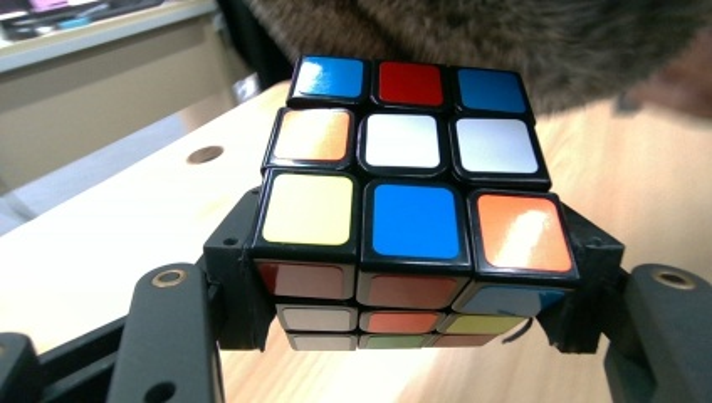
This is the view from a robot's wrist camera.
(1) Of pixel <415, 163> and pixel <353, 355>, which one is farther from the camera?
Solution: Probably pixel <353, 355>.
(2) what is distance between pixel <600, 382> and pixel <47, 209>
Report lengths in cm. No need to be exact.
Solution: 168 cm
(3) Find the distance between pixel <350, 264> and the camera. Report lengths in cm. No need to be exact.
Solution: 7 cm or so.
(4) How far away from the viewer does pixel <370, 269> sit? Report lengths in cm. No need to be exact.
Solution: About 7 cm.
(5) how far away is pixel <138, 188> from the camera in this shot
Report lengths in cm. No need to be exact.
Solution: I'd say 41 cm.
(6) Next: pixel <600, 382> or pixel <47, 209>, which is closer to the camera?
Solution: Pixel <600, 382> is closer to the camera.
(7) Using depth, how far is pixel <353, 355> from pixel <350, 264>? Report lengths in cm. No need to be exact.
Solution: Just about 16 cm.
